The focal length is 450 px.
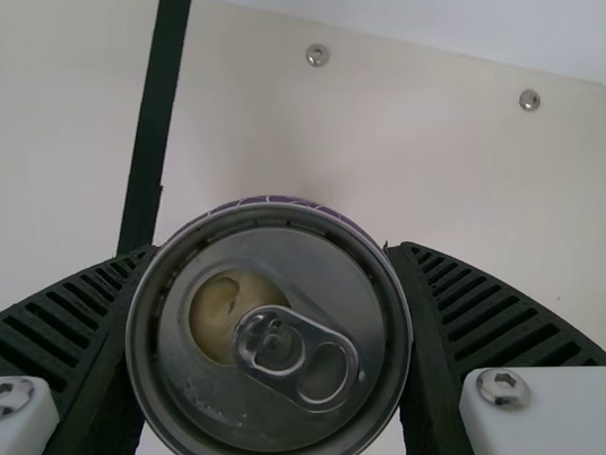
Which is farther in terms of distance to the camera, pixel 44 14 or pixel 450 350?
pixel 44 14

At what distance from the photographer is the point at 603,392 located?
0.203ft

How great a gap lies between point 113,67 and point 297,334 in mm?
237

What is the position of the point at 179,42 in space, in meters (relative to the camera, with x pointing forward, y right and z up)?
(0.264, -0.073, 0.110)

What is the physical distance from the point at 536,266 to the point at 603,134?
0.325 feet

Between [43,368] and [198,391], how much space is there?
0.03 m

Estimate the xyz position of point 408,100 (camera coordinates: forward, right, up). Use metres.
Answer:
(0.275, 0.066, 0.079)

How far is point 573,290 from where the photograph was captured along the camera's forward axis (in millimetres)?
283

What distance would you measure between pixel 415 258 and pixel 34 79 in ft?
0.83

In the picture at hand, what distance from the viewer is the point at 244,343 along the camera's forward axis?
0.08 m

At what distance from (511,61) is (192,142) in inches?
8.09

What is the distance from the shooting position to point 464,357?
0.08 m

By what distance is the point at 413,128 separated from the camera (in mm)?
275

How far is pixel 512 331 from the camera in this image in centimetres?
8.0

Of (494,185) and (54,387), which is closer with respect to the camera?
(54,387)

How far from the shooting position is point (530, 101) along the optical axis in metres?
0.28

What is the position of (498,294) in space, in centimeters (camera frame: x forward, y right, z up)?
(8.8, 3.9, -1.4)

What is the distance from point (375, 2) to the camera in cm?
23.9

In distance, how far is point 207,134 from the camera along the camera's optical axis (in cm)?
26.5

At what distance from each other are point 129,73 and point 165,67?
2.1cm

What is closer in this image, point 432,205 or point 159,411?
point 159,411
